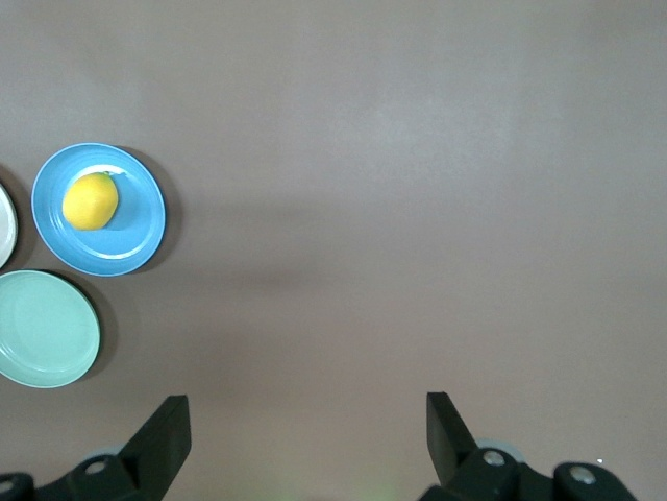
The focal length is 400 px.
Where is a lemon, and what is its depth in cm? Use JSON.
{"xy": [90, 200], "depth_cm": 55.6}
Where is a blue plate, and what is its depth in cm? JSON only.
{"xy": [130, 238], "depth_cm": 62.2}
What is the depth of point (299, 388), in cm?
67.1
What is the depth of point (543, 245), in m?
0.614
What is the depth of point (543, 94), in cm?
57.2
